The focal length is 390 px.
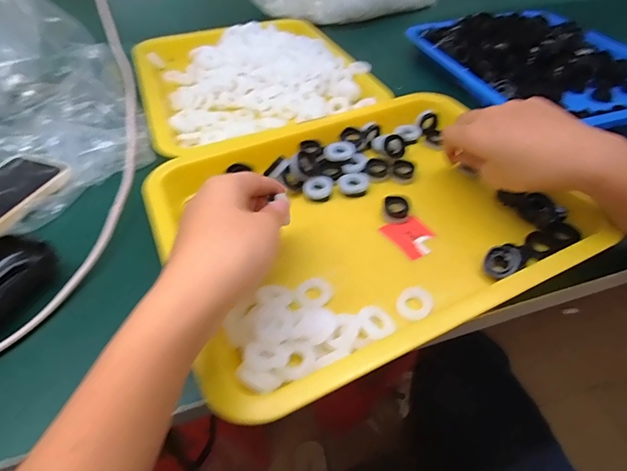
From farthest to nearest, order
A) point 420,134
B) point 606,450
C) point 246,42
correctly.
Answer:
point 606,450
point 246,42
point 420,134

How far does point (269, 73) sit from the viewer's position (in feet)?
1.682

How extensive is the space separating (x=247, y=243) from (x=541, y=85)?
0.484 m

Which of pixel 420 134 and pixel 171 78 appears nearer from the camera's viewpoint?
pixel 420 134

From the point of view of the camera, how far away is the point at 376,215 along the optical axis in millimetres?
348

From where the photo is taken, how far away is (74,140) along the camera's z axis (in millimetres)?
425

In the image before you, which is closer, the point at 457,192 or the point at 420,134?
the point at 457,192

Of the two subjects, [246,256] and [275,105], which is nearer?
[246,256]

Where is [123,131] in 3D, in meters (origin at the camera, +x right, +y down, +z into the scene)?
(-0.196, -0.108, 0.424)

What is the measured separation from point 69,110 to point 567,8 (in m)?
1.058

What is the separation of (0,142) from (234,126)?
0.234 meters

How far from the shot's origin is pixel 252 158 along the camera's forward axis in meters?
0.377

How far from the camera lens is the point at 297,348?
256 millimetres

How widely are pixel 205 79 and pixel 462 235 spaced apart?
1.229 ft

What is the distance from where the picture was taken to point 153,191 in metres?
0.345

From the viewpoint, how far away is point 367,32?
69.4cm

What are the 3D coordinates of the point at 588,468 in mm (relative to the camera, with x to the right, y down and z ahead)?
(602, 508, 827)

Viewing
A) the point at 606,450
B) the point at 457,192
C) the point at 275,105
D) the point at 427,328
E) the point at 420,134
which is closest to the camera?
the point at 427,328

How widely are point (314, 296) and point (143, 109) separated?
1.002ft

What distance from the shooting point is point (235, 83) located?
50.1 centimetres

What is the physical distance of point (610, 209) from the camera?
272mm

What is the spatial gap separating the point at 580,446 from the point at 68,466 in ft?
3.419

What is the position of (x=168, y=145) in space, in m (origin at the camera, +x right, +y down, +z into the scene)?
(-0.143, -0.089, 0.402)
